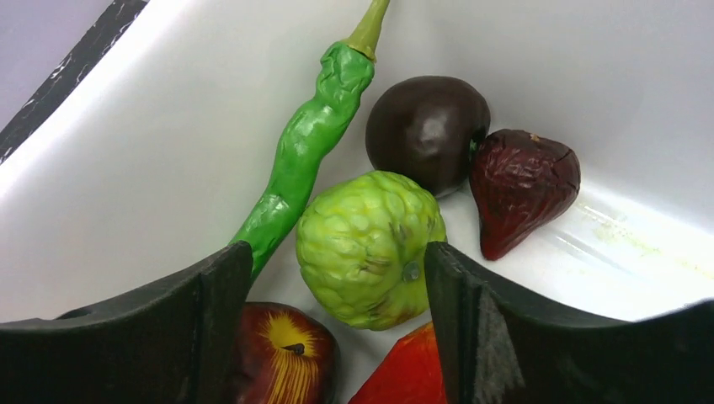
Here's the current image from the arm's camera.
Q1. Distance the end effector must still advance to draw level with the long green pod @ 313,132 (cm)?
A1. 4.1

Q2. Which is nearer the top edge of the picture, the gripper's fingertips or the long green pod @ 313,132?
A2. the long green pod @ 313,132

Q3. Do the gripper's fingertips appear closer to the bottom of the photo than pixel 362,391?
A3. no

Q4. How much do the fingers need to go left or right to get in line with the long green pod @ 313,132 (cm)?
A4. left 1.0

